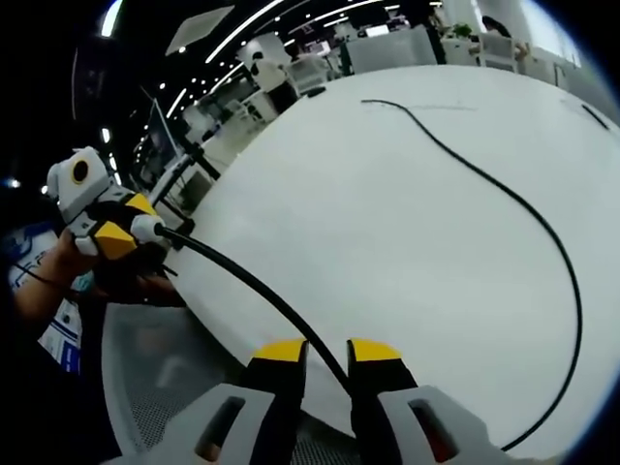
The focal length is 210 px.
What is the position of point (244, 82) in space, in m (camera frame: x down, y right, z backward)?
(-4.531, -2.127, -4.275)

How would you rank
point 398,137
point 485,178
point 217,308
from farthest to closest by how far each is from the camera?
1. point 398,137
2. point 217,308
3. point 485,178

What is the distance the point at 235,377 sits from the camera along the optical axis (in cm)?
21.4

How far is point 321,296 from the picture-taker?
0.710ft

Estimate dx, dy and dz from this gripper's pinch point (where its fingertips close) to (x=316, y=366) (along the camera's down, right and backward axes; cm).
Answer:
(6.0, -0.7, -4.7)

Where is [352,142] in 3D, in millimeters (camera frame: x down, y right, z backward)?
(-197, 66, -374)

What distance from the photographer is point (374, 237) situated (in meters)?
0.229

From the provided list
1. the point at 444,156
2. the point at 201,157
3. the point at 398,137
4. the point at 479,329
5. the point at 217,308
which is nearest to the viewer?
the point at 479,329

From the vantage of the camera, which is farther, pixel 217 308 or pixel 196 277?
pixel 196 277

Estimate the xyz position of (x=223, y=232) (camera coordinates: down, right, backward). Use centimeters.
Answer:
(-2.0, -20.1, -39.9)

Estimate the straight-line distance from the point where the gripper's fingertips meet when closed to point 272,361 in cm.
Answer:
5.7

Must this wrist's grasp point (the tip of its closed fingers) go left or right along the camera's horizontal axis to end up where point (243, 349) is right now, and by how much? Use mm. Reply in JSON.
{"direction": "left", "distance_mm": 98}

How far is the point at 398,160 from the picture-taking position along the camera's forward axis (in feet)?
0.934

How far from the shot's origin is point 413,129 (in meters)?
0.320

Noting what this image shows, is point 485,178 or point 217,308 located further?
point 217,308

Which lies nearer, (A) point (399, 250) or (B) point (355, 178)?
(A) point (399, 250)

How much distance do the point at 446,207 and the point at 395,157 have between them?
0.432ft

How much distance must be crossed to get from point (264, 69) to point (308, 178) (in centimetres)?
345.4

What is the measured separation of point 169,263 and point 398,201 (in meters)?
0.593

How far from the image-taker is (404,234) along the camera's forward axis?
0.213 meters

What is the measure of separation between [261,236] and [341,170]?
0.575ft

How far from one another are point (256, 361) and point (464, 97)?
624mm

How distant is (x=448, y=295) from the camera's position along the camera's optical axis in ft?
0.510

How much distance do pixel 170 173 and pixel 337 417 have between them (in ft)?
2.373

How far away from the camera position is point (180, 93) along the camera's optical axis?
364.4 centimetres

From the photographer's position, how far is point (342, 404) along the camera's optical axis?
14.0cm

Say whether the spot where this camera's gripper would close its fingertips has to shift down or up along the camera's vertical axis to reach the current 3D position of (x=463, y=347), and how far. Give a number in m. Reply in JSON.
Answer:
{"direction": "down", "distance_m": 0.027}
